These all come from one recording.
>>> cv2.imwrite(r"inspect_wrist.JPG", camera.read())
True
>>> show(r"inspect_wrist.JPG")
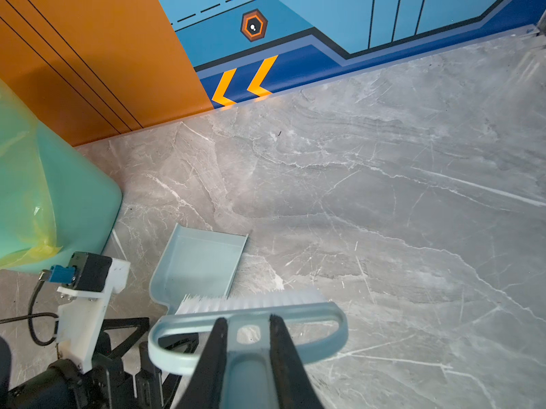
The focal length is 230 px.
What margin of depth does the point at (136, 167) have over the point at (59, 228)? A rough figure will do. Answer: The point at (136, 167) is 157 mm farther back.
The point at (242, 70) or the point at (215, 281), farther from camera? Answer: the point at (242, 70)
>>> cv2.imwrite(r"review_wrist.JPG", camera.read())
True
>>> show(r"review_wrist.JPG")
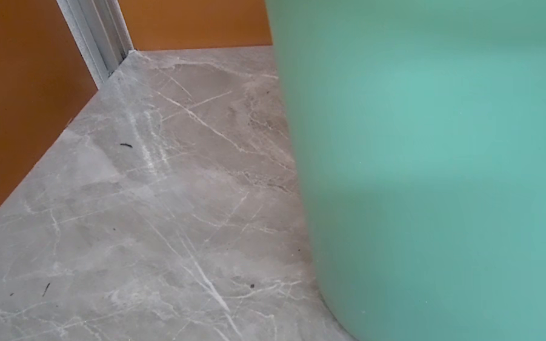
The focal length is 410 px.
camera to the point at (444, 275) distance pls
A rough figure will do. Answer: Its depth is about 115 mm.
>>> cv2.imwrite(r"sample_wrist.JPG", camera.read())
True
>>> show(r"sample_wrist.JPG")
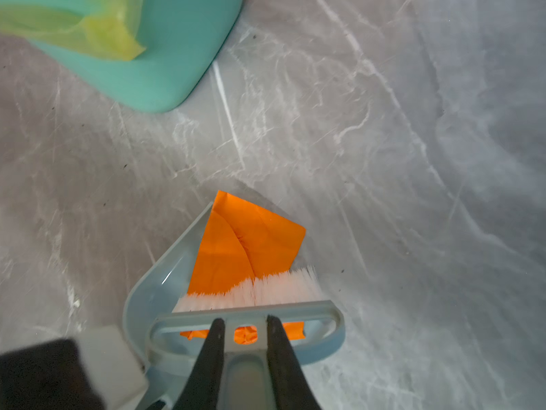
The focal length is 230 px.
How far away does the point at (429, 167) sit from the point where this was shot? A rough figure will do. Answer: It's about 187 mm away.
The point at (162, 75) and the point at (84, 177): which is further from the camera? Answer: The more distant is the point at (84, 177).
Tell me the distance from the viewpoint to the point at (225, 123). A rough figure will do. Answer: Somewhere near 219 mm.
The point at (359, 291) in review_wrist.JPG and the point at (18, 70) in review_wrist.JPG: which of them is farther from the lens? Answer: The point at (18, 70) in review_wrist.JPG is the more distant one.
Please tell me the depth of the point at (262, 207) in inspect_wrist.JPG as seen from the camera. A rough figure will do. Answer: Roughly 353 mm.
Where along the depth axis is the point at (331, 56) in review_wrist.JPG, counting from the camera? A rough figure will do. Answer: Looks like 90 mm.
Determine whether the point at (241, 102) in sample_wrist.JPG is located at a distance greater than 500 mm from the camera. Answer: no
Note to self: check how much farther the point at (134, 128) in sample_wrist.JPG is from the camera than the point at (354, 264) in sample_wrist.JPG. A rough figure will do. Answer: 52 mm behind.
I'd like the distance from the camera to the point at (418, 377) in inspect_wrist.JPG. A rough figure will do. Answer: Somewhere near 238 mm.
